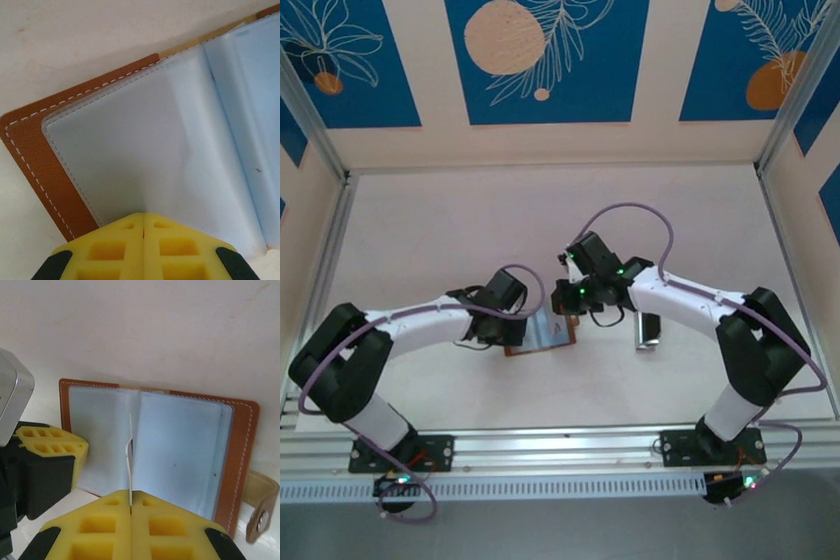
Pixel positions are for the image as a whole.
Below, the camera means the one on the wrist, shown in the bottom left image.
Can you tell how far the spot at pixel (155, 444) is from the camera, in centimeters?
Around 17.2 centimeters
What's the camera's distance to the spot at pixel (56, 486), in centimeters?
Around 16.5 centimeters
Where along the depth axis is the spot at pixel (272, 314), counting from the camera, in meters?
Around 0.135 meters
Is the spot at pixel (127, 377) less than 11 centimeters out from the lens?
Nope
